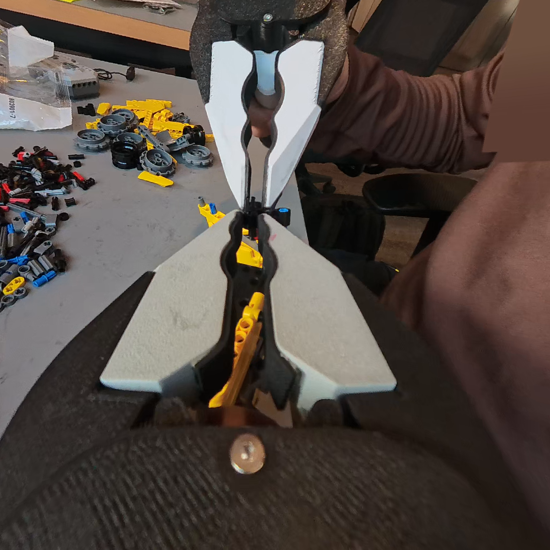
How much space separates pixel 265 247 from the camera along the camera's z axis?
0.107 m

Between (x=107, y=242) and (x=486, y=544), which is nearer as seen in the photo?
(x=486, y=544)

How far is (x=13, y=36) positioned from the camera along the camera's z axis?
1.048ft

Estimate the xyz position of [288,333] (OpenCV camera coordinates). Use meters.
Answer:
(0.002, 0.014, 0.078)

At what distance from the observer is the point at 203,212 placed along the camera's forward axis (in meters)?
0.240

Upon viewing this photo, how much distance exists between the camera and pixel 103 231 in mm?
259

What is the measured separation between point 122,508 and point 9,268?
24.0 cm

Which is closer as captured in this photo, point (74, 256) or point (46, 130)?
point (74, 256)

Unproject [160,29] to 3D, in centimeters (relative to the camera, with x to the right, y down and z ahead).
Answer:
(-21.4, -45.4, 48.9)

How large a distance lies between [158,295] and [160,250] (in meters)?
0.194

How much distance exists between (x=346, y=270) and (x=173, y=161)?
272mm

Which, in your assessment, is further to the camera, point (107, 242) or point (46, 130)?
point (46, 130)

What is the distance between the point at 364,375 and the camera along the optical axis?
0.070 meters

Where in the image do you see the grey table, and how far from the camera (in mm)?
[125, 234], 264 mm

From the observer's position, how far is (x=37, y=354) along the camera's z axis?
184mm

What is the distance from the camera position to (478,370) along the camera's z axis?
0.240m

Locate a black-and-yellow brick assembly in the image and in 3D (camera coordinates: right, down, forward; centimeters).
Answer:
(247, 323), at (-1.5, 2.2, 14.9)

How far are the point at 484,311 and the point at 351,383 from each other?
0.225 meters

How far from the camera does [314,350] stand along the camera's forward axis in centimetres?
7.5
